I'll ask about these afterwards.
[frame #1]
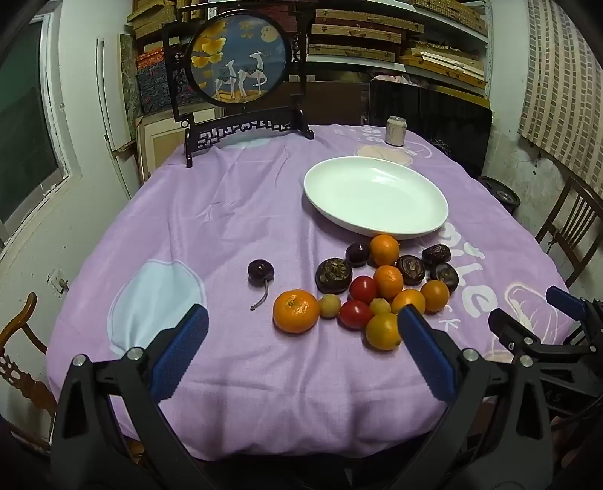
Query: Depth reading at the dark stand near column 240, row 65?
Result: 48.7 centimetres
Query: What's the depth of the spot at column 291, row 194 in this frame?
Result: 41.0 centimetres
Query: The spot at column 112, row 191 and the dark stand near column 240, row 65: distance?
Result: 118.0 centimetres
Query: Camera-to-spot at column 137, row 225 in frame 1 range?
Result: 34.8 centimetres
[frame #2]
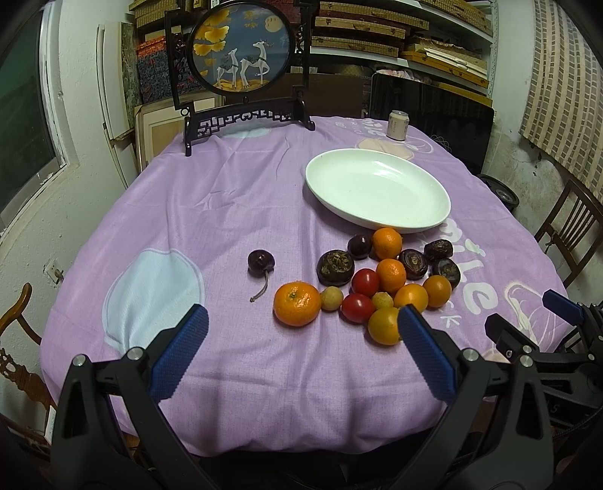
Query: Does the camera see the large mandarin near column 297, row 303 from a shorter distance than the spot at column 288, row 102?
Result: yes
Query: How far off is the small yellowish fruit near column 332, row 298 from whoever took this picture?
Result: 22.1 centimetres
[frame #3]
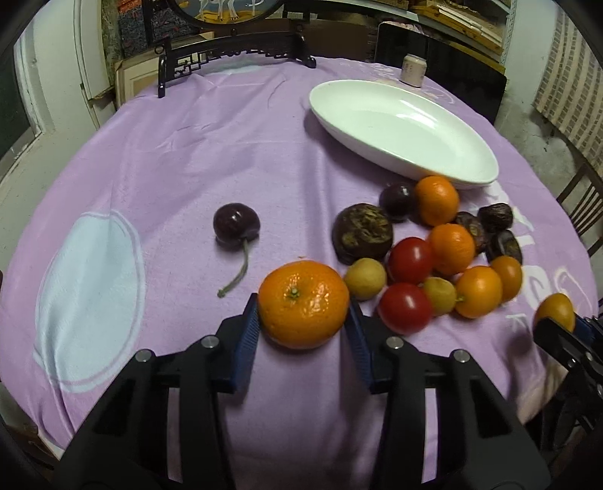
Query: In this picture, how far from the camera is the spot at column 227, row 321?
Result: 9.2 centimetres
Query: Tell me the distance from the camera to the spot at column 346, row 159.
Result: 21.4 centimetres
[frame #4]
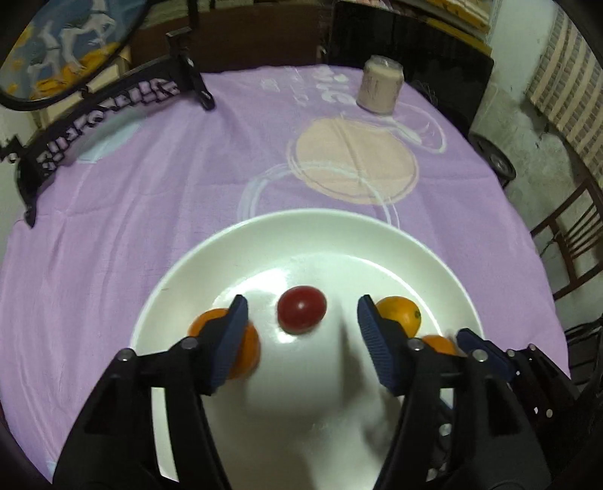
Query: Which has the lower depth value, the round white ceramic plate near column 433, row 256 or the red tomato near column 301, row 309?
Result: the red tomato
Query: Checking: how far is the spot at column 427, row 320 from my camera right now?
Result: 15.5 centimetres
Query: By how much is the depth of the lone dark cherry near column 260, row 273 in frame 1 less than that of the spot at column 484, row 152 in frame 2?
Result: 97.4 centimetres
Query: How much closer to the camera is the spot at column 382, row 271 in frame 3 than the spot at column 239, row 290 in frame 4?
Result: 3.2 centimetres
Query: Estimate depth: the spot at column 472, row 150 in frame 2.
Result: 123.4 centimetres
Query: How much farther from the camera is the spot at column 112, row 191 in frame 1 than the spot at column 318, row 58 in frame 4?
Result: 28.3 centimetres
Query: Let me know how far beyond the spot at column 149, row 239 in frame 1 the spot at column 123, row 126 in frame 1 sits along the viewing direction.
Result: 72.2 centimetres
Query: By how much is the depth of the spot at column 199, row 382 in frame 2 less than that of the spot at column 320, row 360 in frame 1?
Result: 3.2 centimetres
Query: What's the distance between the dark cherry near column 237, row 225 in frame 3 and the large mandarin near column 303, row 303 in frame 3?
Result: 6.5 centimetres
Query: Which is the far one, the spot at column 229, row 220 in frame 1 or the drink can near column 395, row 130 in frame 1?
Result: the drink can near column 395, row 130 in frame 1
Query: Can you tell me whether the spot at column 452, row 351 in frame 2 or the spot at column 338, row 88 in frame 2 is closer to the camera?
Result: the spot at column 452, row 351 in frame 2
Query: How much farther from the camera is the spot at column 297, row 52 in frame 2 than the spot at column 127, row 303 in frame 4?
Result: 37.5 centimetres
